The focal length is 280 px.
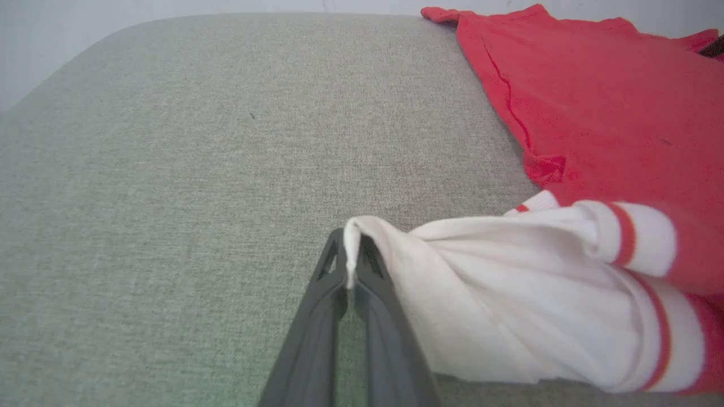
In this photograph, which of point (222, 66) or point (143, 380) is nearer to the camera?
point (143, 380)

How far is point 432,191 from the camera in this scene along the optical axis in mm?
128

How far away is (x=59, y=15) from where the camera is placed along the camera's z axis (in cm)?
40.5

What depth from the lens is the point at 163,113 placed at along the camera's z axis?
171 mm

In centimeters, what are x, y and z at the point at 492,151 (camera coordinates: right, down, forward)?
(6.8, -2.3, 14.2)

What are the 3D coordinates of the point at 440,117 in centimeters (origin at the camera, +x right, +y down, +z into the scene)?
(4.6, -4.5, 16.0)

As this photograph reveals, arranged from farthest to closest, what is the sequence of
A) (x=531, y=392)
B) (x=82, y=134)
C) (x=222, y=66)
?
(x=222, y=66)
(x=82, y=134)
(x=531, y=392)

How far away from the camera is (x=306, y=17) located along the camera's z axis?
26.8 centimetres

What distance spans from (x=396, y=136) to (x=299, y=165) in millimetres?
54

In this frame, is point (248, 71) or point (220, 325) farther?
point (248, 71)

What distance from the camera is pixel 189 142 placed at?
152mm

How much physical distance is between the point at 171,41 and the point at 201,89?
112 millimetres

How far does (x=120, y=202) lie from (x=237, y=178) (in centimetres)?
5.7

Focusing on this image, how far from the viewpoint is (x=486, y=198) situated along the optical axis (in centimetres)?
12.5

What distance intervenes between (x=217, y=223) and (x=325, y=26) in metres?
0.22

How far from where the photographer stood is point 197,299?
104 mm

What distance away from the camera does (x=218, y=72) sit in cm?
20.1

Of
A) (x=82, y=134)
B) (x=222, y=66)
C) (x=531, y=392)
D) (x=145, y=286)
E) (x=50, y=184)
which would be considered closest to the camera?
(x=531, y=392)

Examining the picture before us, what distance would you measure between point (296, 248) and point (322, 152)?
5.4 cm

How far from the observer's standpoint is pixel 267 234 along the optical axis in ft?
0.39

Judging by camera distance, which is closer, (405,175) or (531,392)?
(531,392)

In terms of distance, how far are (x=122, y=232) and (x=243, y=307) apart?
7.0 centimetres

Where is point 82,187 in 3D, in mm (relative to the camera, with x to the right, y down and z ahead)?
(-142, -5, 138)
